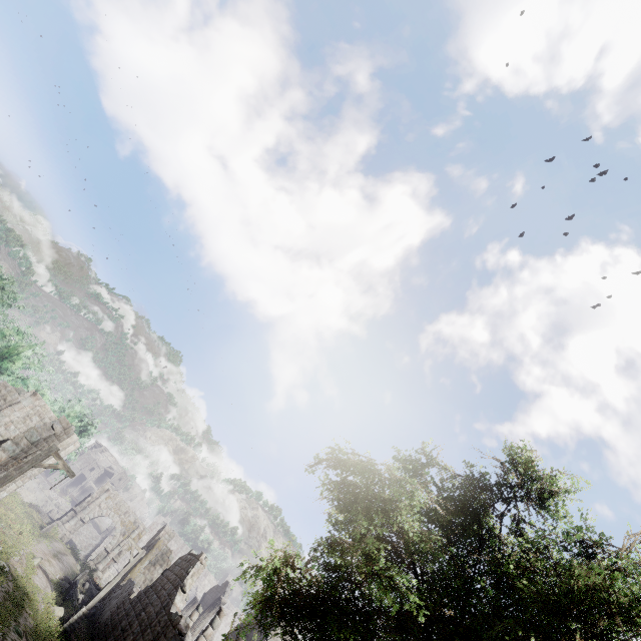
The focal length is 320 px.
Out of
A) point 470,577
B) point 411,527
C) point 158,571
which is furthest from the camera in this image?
point 158,571

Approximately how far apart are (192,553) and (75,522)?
24.1 meters

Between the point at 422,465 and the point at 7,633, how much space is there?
17.8 meters

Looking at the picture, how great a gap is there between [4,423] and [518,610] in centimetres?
3422

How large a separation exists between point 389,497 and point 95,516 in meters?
43.1

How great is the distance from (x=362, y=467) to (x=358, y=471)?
1.93 feet

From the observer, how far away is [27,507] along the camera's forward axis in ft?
104

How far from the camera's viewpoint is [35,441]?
1688cm

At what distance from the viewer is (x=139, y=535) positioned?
3734 centimetres

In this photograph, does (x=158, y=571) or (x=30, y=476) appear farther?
(x=158, y=571)

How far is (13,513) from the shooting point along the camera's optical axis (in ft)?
84.0

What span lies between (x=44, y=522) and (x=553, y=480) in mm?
47612

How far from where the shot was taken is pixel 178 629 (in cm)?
1467

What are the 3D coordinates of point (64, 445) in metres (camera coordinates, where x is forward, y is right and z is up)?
(22.59, -18.04, -8.79)

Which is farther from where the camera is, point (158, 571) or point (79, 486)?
point (79, 486)

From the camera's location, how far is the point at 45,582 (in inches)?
807

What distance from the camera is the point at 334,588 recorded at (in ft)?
24.3

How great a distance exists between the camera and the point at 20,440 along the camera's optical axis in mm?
16547

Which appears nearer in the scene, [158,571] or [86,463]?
[158,571]

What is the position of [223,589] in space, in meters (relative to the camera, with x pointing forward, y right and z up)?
(35.78, -10.79, -30.02)

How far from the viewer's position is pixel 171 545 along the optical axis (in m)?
62.8

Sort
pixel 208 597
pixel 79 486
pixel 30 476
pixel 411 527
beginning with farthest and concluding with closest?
pixel 79 486 > pixel 208 597 > pixel 30 476 > pixel 411 527

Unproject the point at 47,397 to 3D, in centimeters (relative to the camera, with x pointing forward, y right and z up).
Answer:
(3675, -3129, -879)
